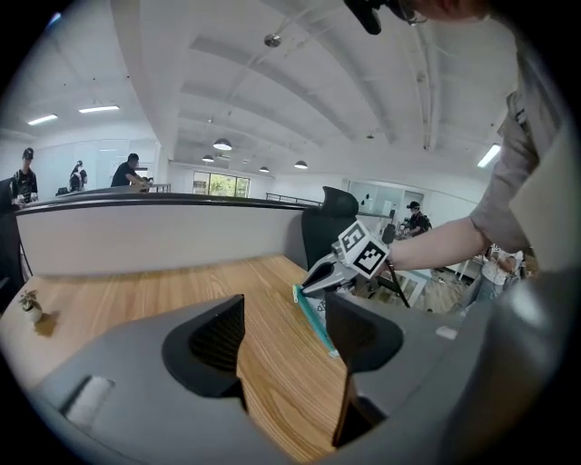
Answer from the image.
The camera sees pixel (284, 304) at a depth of 383 mm.
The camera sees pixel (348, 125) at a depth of 3687 mm.
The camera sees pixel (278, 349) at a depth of 244 mm.
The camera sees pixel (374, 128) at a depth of 3313 mm.
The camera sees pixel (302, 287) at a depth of 293 mm.
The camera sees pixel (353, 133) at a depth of 3958 mm.
